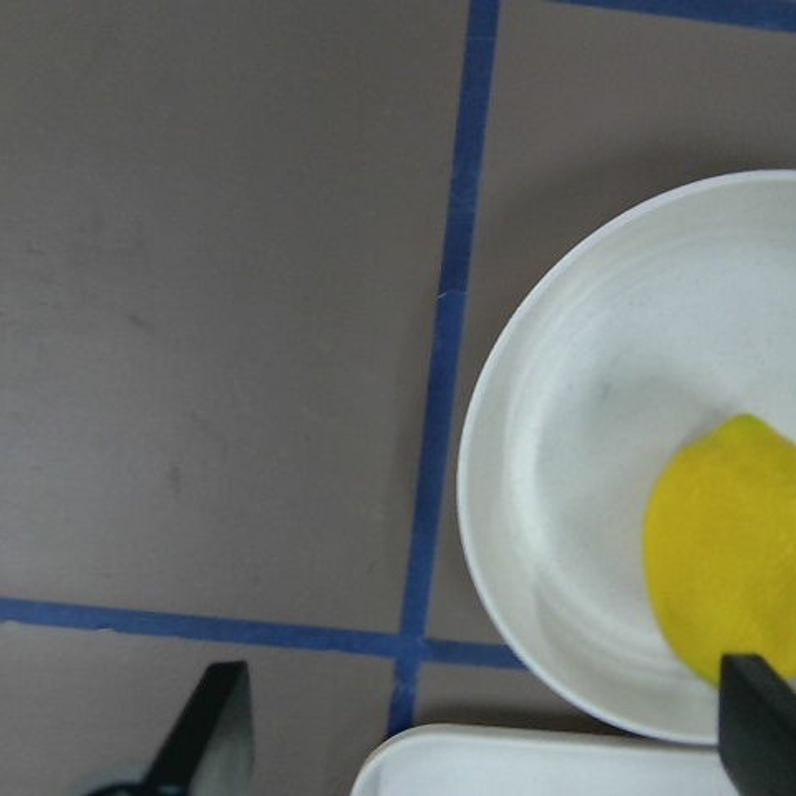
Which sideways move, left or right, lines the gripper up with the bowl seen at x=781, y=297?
right
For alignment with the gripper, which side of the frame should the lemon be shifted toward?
left
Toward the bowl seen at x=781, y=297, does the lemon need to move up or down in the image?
up
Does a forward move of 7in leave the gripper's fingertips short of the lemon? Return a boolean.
False
